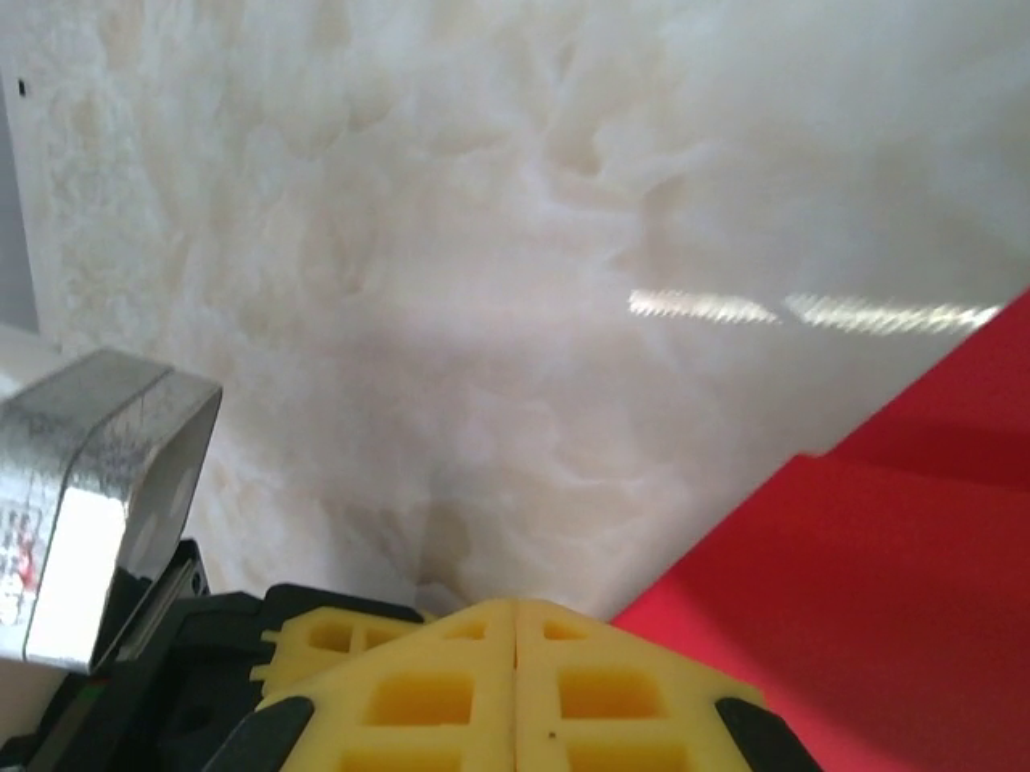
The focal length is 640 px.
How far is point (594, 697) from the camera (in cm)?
7.1
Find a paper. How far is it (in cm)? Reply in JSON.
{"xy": [869, 597], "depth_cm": 9.0}
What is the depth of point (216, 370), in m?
0.256
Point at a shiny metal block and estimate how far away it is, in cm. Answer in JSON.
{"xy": [97, 483], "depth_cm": 8.5}
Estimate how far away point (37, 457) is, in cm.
8.2
